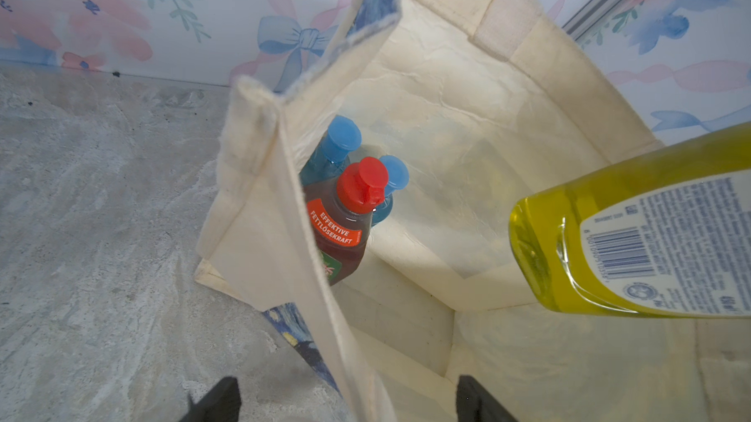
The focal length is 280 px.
fingers to the brown red-capped bottle near x=340, y=230 how far
In inches, please. Digits only.
4.3

